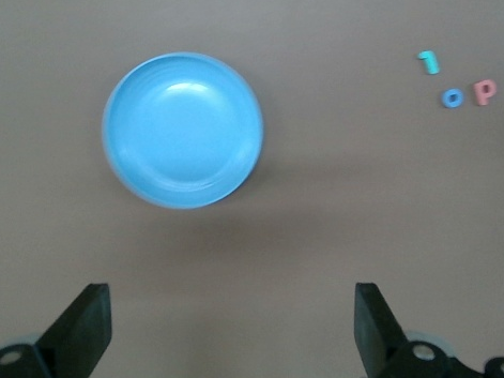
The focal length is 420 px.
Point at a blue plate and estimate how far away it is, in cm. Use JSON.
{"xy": [182, 122], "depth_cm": 54.0}
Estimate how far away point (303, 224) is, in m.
0.57
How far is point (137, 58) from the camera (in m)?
0.53
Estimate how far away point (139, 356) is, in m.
0.59
